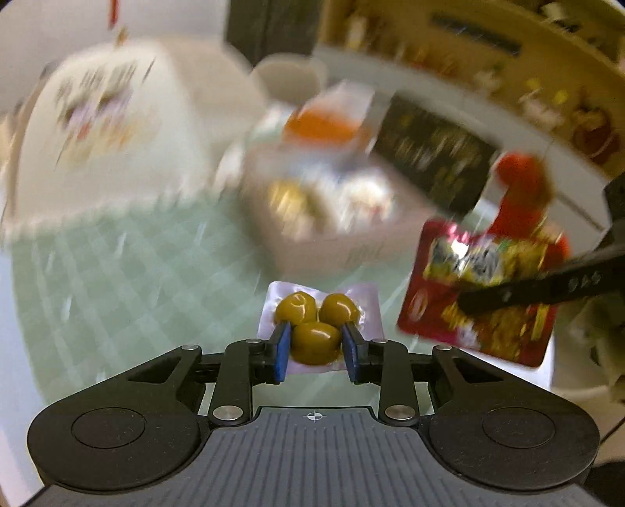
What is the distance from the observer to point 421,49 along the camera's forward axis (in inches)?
44.68

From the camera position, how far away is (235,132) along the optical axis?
1.947ft

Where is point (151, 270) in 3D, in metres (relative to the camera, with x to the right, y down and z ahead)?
(-0.180, 0.014, 0.293)

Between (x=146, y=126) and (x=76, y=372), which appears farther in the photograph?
(x=146, y=126)

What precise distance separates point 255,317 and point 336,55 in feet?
4.821

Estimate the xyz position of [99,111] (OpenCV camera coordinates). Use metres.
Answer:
(-0.326, -0.224, 0.314)

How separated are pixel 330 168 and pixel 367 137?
0.146m

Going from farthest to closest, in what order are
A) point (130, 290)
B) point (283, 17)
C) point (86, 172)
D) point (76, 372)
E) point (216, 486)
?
point (283, 17) > point (86, 172) > point (130, 290) > point (76, 372) > point (216, 486)

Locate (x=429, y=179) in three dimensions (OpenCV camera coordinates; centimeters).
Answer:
(21.7, -14.7, 50.1)

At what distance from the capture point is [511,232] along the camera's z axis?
376 mm

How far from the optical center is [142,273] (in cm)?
28.7

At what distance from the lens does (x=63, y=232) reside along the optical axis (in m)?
0.302

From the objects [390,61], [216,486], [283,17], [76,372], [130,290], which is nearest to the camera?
[216,486]

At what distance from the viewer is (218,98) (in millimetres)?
591

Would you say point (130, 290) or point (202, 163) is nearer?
point (130, 290)

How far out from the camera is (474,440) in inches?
1.82

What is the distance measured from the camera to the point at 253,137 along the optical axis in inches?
22.92

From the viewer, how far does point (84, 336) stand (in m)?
0.216

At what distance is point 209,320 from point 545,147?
1.336m

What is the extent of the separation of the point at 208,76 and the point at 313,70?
634mm

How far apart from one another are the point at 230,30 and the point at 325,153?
1.874 m

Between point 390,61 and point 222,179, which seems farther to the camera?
point 390,61

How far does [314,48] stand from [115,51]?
1.283 metres
